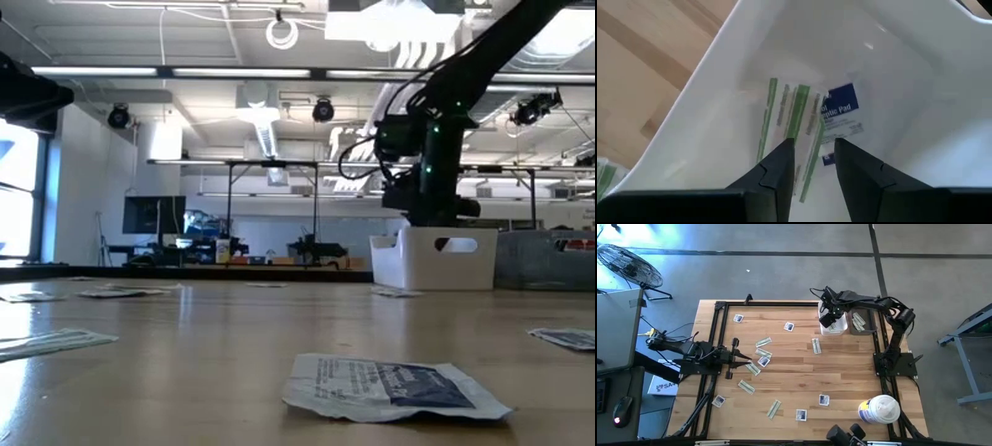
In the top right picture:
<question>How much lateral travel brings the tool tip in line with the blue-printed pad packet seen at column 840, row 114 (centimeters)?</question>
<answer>Right: 1.9 cm.</answer>
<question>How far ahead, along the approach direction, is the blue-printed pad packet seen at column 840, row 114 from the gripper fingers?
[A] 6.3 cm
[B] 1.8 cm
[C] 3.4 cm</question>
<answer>C</answer>
